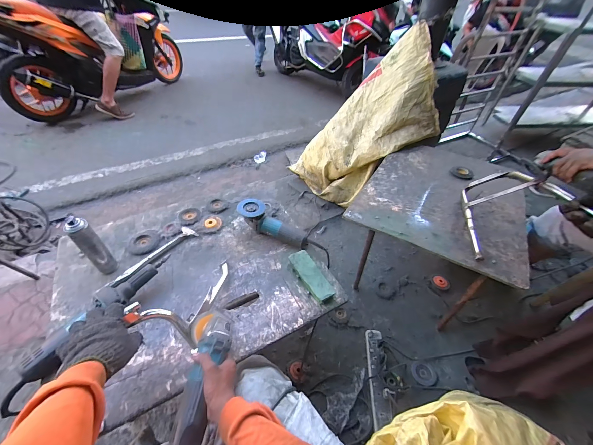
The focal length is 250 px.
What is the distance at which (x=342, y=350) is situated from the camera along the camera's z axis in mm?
1016

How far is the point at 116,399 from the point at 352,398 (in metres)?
0.71

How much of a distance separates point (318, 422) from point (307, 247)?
0.50 m

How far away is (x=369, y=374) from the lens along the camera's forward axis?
0.94 metres

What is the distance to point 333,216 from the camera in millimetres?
1505

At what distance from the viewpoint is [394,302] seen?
3.762 feet

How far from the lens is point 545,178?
78.1 centimetres

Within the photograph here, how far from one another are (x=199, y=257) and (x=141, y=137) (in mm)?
1927

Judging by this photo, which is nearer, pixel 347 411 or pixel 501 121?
pixel 347 411

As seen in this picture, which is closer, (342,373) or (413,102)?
(342,373)

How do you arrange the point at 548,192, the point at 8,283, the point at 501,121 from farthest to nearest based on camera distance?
the point at 501,121 → the point at 8,283 → the point at 548,192

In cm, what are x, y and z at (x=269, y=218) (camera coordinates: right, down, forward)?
(-9.6, -1.3, 90.7)

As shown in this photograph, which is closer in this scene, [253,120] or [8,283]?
[8,283]

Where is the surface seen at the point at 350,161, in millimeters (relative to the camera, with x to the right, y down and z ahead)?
(294, -332, 1383)

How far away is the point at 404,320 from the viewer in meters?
1.10

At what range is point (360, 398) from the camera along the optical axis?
88.9 centimetres

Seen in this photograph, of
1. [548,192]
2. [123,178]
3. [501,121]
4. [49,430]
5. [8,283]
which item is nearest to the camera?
[49,430]

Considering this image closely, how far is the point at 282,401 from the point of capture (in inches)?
19.79

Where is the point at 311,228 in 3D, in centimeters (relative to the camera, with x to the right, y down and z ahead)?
(8.5, 3.5, 143.9)

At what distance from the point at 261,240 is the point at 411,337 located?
2.434 feet

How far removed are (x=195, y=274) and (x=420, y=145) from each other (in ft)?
4.14

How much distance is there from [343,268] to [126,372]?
94.1 cm

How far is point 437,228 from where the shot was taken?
90.3 cm
